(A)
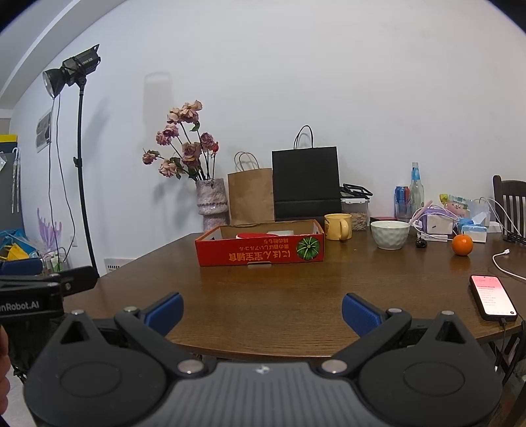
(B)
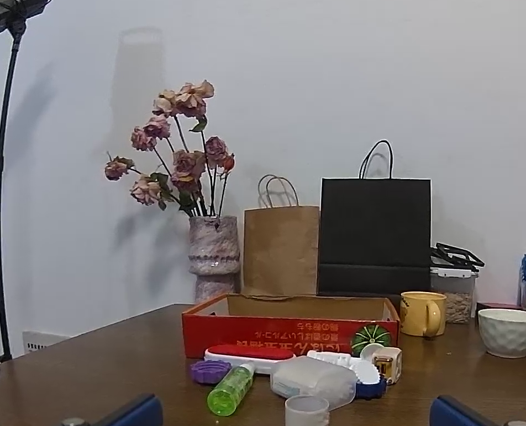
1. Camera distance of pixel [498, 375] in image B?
47.4 cm
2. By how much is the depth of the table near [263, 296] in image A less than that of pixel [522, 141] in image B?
44.7 cm
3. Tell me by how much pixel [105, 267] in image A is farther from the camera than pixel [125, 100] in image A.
30.5 cm
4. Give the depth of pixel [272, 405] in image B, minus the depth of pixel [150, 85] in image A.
-63.0 cm
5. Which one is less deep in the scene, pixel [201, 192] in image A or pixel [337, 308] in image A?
Pixel [337, 308] in image A
